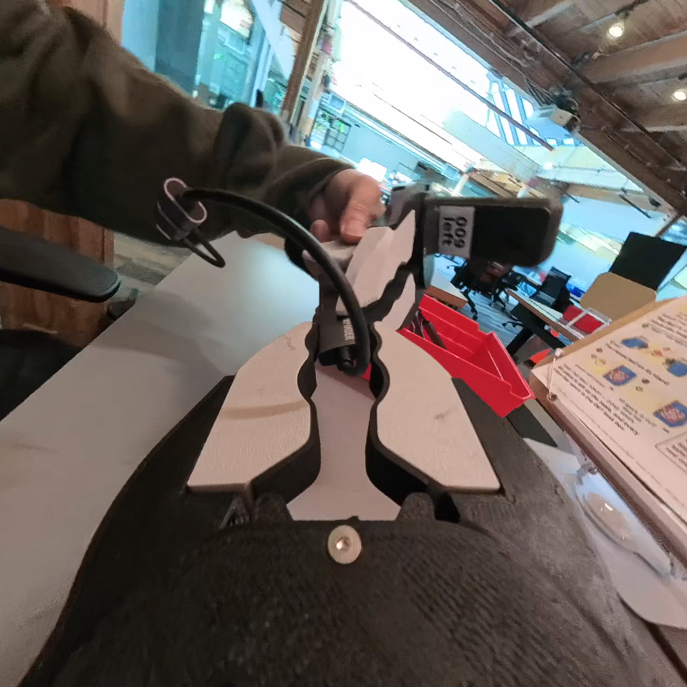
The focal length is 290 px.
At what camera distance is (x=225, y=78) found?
15.325 ft

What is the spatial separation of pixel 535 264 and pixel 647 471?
27.3 cm

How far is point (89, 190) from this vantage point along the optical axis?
0.836ft

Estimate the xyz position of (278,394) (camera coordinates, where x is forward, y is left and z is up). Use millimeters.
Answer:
(87, 20, -15)

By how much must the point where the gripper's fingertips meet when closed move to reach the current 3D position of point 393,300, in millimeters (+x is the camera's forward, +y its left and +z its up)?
(30, -30, 18)

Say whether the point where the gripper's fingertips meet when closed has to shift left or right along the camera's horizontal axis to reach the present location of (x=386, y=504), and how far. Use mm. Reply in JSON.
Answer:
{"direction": "right", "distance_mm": 40}

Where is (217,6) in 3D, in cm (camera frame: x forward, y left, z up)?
(402.2, 176.5, 469.6)

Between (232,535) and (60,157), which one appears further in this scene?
(60,157)

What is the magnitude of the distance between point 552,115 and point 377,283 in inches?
232.10

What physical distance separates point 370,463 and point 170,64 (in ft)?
20.154

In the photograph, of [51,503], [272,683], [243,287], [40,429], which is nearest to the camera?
[272,683]

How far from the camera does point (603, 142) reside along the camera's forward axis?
465.9 centimetres

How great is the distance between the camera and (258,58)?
4757 mm

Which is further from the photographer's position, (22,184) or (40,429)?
(22,184)

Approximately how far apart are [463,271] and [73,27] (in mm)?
3812

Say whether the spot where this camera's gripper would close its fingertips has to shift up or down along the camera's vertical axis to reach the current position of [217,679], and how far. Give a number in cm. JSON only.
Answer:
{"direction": "down", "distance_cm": 5.1}

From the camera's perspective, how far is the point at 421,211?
19.8 cm

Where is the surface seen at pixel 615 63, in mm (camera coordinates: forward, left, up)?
(3668, -3458, 3563)

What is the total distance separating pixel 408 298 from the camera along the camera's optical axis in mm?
201

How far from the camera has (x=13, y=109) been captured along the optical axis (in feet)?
0.682

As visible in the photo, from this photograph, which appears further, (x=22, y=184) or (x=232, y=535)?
(x=22, y=184)

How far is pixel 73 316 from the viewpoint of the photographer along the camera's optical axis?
82.7 centimetres

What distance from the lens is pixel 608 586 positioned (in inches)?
1.92

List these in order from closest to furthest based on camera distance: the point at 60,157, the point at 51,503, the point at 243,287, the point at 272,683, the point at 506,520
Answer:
the point at 272,683 → the point at 506,520 → the point at 51,503 → the point at 60,157 → the point at 243,287

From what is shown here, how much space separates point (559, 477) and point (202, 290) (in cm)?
59.6

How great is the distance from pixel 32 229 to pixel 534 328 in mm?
2498

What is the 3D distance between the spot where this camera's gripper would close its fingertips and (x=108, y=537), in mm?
110
